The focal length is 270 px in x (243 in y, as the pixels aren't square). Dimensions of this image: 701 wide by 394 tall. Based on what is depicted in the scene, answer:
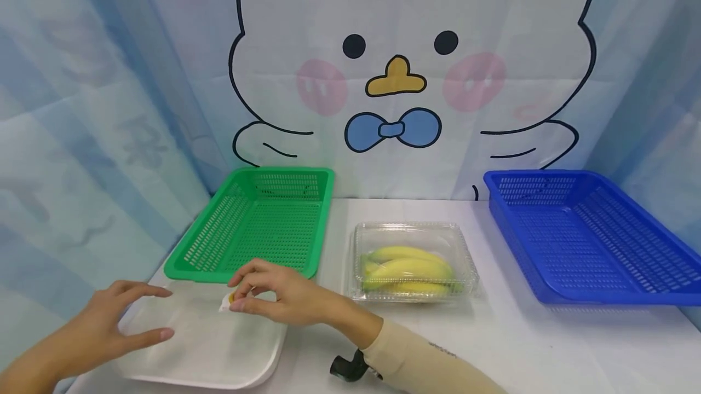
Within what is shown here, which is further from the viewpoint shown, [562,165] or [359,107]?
[562,165]

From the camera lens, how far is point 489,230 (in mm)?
625

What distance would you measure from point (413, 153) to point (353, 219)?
234 millimetres

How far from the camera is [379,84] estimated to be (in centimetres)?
52.8

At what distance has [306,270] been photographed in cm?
44.1

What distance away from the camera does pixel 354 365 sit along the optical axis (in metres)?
0.366

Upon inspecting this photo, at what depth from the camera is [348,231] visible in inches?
25.56

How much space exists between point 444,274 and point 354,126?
384 millimetres

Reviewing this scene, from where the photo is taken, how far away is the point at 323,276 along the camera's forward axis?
54.8cm

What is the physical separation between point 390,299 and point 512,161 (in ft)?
1.514

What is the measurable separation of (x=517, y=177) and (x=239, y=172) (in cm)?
67.0

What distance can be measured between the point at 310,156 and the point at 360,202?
0.192m

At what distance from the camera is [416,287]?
47.7 centimetres

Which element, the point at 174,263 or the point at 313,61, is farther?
the point at 313,61

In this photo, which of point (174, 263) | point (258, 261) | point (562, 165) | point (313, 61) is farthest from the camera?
point (562, 165)

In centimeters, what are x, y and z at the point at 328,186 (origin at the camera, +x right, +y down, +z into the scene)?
(-4.5, -3.2, 61.9)

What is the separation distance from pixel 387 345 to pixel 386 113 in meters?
0.476

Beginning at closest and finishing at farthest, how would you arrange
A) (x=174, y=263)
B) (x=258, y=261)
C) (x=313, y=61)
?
1. (x=258, y=261)
2. (x=174, y=263)
3. (x=313, y=61)

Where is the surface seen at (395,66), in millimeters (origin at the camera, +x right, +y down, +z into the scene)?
(93, -285, 518)

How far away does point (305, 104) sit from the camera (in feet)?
1.888

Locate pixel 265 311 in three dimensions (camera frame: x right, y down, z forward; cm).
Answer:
(-10.8, 16.0, 34.4)

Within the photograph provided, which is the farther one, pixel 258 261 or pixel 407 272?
pixel 407 272

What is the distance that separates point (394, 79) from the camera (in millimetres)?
528
